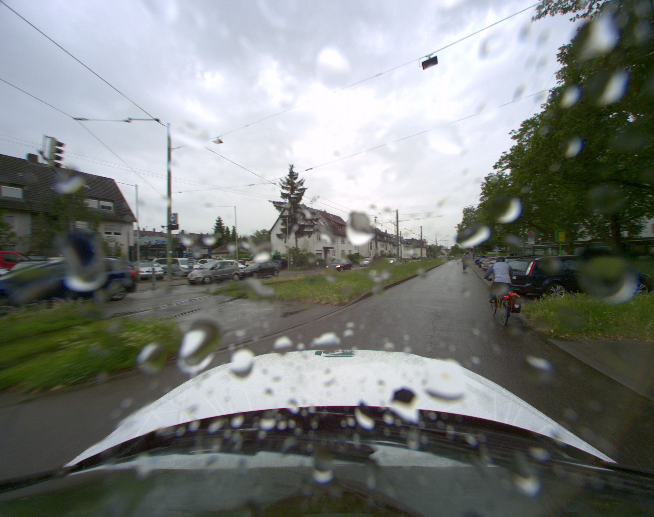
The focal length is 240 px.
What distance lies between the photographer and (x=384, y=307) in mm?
7393

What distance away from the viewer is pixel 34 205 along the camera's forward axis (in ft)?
85.8

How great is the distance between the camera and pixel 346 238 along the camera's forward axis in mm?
54730

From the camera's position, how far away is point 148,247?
1356 inches

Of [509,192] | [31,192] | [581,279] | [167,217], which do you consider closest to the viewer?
[581,279]

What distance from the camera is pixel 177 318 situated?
459 centimetres

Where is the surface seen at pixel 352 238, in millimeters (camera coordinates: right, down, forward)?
(4925, -4369, 57868)

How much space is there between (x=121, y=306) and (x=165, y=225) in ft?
39.2

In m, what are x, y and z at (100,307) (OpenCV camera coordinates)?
(-7.45, 1.62, 7.90)

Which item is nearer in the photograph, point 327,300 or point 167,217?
point 327,300

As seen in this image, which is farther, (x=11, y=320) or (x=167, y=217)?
(x=167, y=217)

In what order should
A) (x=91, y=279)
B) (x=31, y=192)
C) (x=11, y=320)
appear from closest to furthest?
1. (x=11, y=320)
2. (x=91, y=279)
3. (x=31, y=192)

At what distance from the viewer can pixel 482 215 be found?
37.5 meters

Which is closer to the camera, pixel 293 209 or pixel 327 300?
pixel 327 300

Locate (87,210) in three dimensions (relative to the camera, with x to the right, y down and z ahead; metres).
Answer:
(-26.99, -5.08, 27.03)

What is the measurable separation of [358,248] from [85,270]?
205 feet

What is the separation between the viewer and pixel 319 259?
4157 centimetres

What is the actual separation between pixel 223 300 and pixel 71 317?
3901 mm

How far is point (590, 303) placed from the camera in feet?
21.1

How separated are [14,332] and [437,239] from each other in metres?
71.4

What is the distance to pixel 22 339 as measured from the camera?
4541 mm

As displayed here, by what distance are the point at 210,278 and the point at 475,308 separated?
622 inches

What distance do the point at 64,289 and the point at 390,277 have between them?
1387 cm
